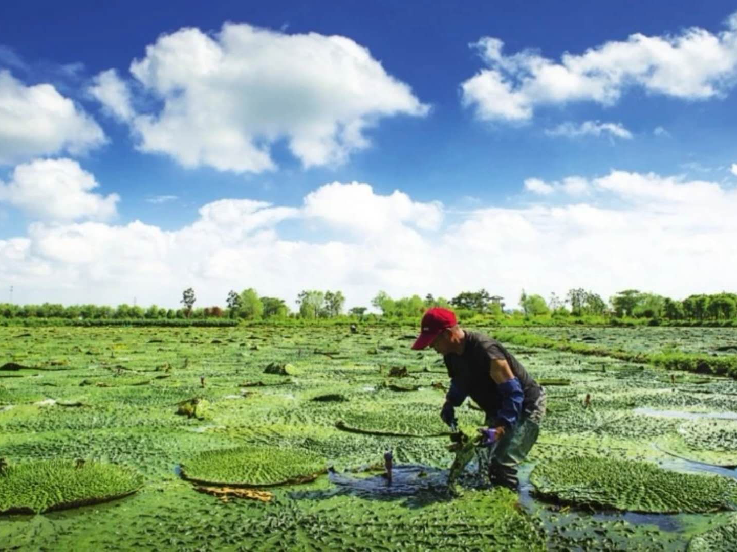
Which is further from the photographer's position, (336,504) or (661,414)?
(661,414)

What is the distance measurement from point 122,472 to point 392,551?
2.27 meters

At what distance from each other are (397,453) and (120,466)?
211 cm

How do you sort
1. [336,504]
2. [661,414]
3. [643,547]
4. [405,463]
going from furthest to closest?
[661,414] → [405,463] → [336,504] → [643,547]

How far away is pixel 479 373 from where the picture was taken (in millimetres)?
3877

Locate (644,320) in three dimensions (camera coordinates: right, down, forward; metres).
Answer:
(24.17, 3.90, 52.28)

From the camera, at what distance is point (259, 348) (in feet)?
58.0

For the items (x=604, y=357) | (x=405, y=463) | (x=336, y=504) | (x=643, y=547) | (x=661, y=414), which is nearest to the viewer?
(x=643, y=547)

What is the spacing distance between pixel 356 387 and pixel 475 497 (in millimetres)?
5356

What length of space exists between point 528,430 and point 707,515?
3.54 feet

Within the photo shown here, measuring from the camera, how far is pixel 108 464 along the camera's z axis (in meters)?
4.35

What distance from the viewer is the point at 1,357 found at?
1374 cm

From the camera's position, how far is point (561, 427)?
5.88 meters

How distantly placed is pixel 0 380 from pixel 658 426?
9501mm

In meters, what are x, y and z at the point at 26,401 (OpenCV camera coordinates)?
(-4.24, 1.57, 7.34)

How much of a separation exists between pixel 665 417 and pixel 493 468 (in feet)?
11.6

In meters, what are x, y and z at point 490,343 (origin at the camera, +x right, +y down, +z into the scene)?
(0.78, 0.44, 3.83)

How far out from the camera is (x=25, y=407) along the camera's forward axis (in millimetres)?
6937

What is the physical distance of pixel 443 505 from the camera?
350cm

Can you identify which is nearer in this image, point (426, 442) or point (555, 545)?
point (555, 545)

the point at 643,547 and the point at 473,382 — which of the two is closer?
the point at 643,547

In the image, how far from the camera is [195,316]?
220 ft

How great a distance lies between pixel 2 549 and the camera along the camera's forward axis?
2.95m
